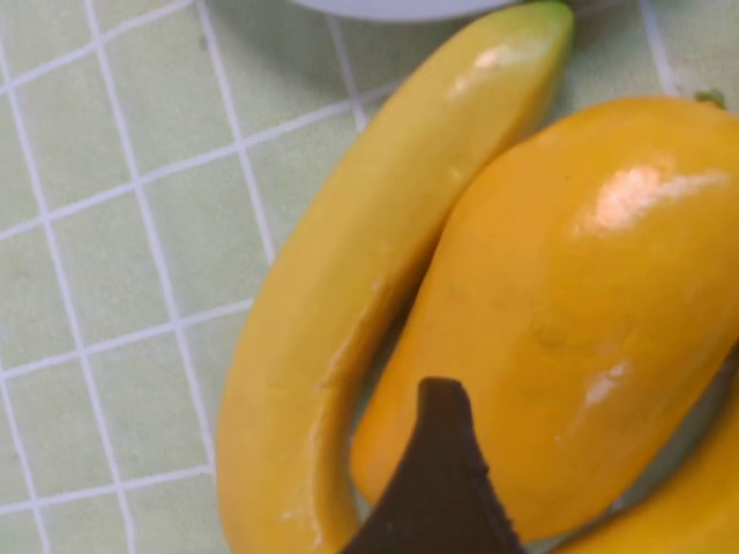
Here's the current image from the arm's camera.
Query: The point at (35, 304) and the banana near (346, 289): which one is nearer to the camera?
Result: the banana near (346, 289)
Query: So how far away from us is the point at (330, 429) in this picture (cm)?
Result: roughly 20.7 centimetres
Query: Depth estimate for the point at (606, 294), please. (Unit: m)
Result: roughly 0.161 metres
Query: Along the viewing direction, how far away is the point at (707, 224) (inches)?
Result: roughly 6.1 inches
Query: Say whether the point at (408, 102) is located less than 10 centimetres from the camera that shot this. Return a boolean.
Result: false
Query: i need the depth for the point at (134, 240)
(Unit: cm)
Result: roughly 26.5 centimetres
